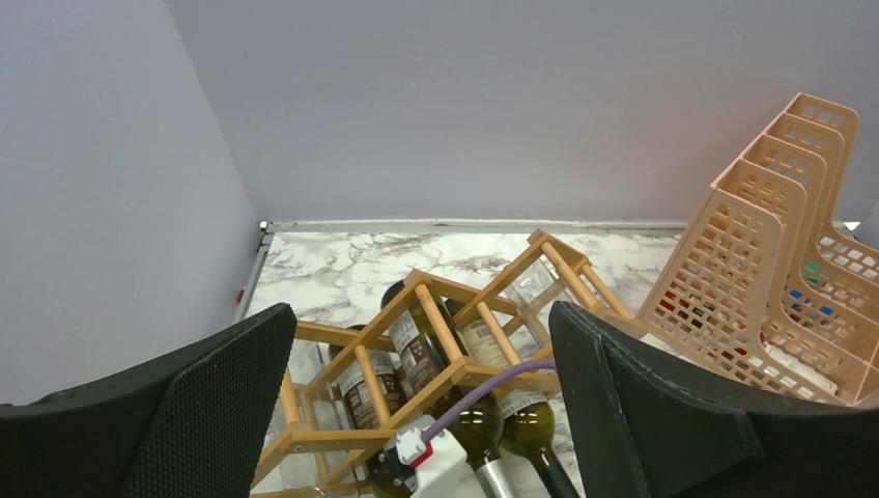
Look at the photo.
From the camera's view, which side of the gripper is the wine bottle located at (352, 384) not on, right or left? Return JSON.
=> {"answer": "right"}
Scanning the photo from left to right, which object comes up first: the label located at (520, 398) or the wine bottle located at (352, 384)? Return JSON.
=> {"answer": "the wine bottle"}
